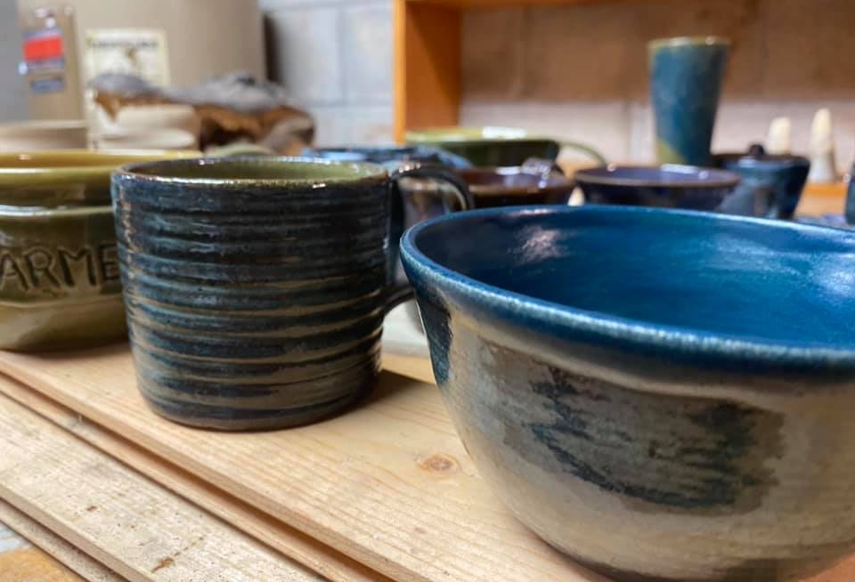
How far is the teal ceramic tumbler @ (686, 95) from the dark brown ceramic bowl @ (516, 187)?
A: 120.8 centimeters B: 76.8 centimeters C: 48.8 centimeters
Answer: C: 48.8 centimeters
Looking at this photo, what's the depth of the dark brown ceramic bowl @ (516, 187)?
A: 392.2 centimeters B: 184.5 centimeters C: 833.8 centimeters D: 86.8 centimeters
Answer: D: 86.8 centimeters
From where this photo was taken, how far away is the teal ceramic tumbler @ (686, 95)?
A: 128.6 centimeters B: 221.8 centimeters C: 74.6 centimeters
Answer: A: 128.6 centimeters
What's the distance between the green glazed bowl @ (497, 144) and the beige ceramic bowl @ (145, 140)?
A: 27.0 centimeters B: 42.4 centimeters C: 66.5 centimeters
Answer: B: 42.4 centimeters
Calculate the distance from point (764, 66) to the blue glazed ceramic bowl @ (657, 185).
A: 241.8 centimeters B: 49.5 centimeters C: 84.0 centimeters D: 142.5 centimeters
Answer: C: 84.0 centimeters
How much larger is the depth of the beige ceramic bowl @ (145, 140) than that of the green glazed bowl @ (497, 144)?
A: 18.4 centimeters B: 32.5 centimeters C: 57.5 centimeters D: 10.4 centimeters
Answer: A: 18.4 centimeters
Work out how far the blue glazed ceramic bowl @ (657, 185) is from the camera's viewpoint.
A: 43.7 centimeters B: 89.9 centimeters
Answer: B: 89.9 centimeters
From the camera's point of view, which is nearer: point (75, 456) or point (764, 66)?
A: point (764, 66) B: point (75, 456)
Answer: B: point (75, 456)
